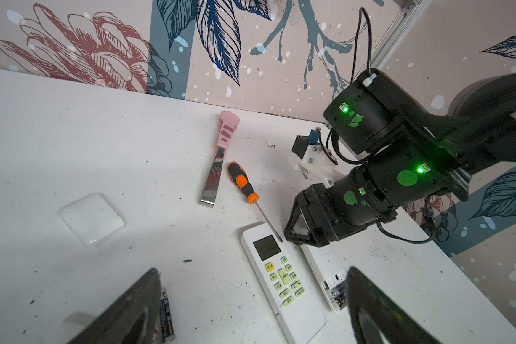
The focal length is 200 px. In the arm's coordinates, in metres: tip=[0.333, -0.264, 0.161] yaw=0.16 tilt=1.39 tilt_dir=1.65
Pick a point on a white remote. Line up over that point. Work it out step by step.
White remote: pixel (301, 318)
Spot straight below the gripper: below the image
Error right in the image ≈ 0.119 m
Error up in the image ≈ 0.032 m
Image right, in the arm's axes = (cos(yaw), sin(yaw)) = (cos(0.16), sin(0.16)) = (0.987, 0.159)
Image up, in the arm's axes = (-sin(yaw), cos(yaw)) = (-0.159, 0.987)
Move = error right · image right + error up · image up = 0.119 · (0.987, 0.159) + 0.032 · (-0.159, 0.987) = (0.112, 0.051) m
New position = tip + move = (0.333, -0.264) + (0.112, 0.051) = (0.445, -0.213) m
Distance to move = √(0.112² + 0.051²) = 0.123 m
Lined up already (within 0.02 m)? 0.123 ≥ 0.02, so no
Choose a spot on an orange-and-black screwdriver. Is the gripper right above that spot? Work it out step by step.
Orange-and-black screwdriver: pixel (238, 174)
Spot straight below the gripper: below the image
Error right in the image ≈ 0.032 m
Error up in the image ≈ 0.212 m
Image right, in the arm's axes = (cos(yaw), sin(yaw)) = (cos(0.16), sin(0.16)) = (0.987, 0.159)
Image up, in the arm's axes = (-sin(yaw), cos(yaw)) = (-0.159, 0.987)
Move = error right · image right + error up · image up = 0.032 · (0.987, 0.159) + 0.212 · (-0.159, 0.987) = (-0.002, 0.214) m
New position = tip + move = (0.333, -0.264) + (-0.002, 0.214) = (0.331, -0.050) m
Distance to move = √((-0.002)² + 0.214²) = 0.214 m
Lined up (within 0.02 m)? 0.214 ≥ 0.02, so no
